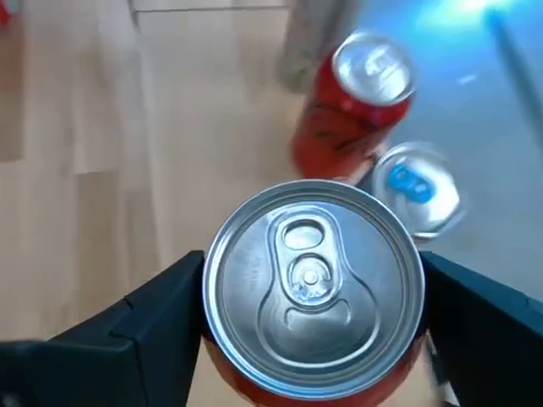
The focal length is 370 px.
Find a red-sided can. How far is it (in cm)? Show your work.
Location: (358, 105)
Endpoints: (312, 95), (393, 125)
Size in the image = √((393 − 312)² + (125 − 95)²) = 86 px
Actual size ≈ 5.7 cm
Distance = focal length × actual size / size in the image = 370 × 5.7 / 86 = 24.5 cm
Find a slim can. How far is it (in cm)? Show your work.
Location: (315, 273)
Endpoints: (203, 293), (424, 293)
Size in the image = 424 − 203 = 221 px
Actual size ≈ 5.3 cm
Distance = focal length × actual size / size in the image = 370 × 5.3 / 221 = 8.9 cm
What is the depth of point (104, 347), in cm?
5.3
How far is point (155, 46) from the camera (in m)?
0.352
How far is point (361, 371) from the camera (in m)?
0.082
